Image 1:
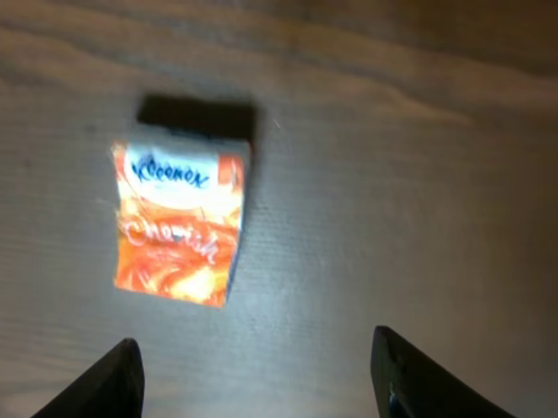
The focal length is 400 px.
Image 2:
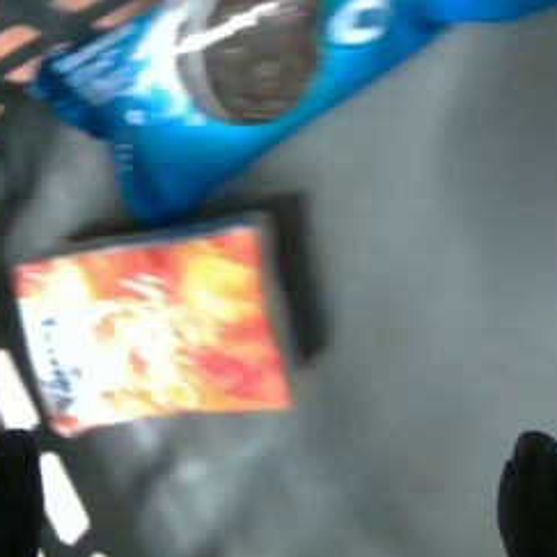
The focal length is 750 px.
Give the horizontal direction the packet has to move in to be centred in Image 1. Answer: right
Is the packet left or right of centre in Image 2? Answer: left
